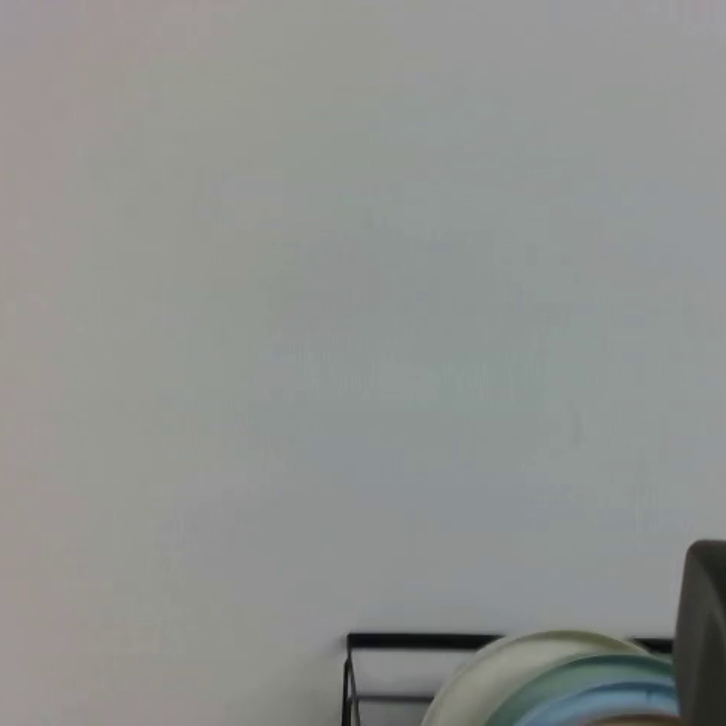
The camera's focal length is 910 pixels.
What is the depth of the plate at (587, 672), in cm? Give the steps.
Real size ~ 9.8 cm
Edges: (502, 702), (663, 660)
Size in the image = sqrt((663 - 502)**2 + (702 - 660)**2) = 166 px
Depth = focal length * real size / size in the image = 910 * 9.8 / 166 = 53.7 cm
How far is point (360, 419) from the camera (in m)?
0.600
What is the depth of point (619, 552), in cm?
65.1
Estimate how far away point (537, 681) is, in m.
0.544
